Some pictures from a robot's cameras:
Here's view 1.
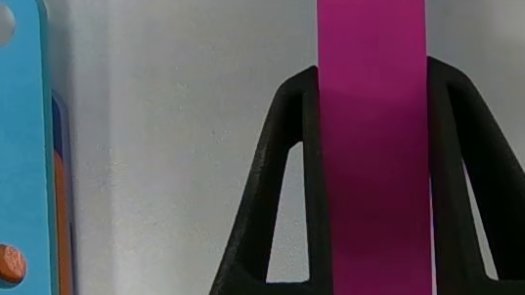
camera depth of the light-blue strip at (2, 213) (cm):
13.7
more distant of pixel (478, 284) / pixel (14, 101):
pixel (14, 101)
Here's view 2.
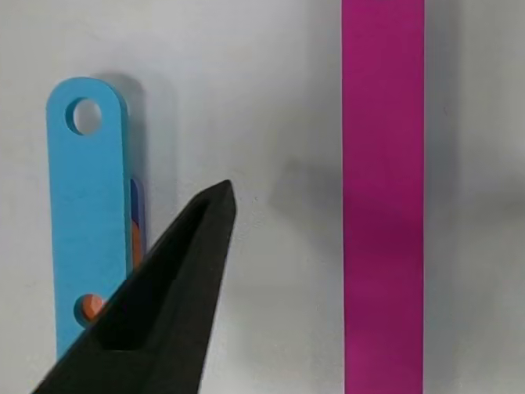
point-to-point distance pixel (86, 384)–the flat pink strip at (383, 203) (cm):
7.3
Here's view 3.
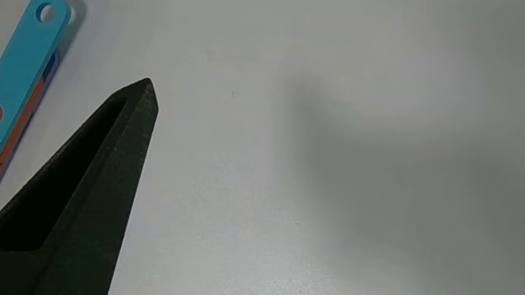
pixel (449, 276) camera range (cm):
19.8
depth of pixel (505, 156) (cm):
19.8
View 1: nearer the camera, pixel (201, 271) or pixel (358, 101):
pixel (358, 101)
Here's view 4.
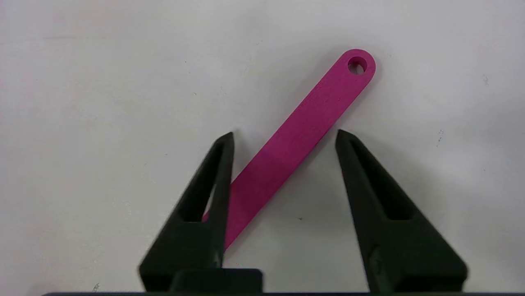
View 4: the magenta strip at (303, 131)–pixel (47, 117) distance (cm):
13.6
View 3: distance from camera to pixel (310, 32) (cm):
22.1
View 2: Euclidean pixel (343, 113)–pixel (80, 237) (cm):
7.4
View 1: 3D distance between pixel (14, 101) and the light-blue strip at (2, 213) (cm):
2.3
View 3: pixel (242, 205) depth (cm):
22.1
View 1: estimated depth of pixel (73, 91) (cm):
14.3
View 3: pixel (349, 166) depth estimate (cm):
21.2
